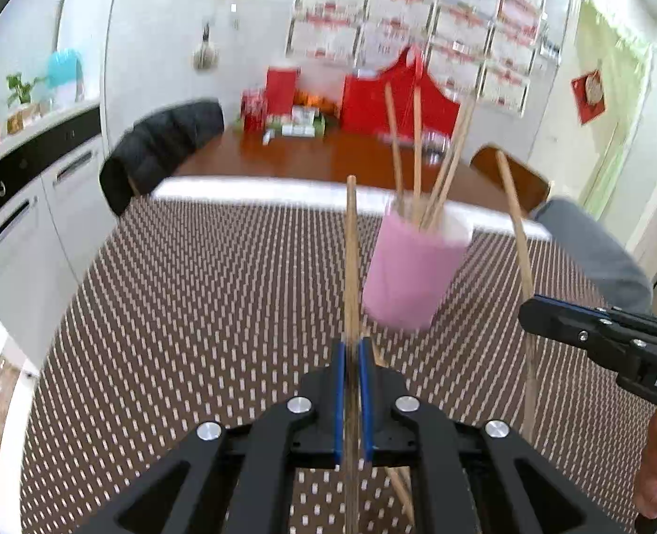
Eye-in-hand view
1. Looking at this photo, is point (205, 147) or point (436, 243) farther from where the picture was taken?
point (205, 147)
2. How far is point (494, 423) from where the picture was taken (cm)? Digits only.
6
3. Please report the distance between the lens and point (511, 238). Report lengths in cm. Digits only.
47
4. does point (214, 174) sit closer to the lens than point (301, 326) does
no
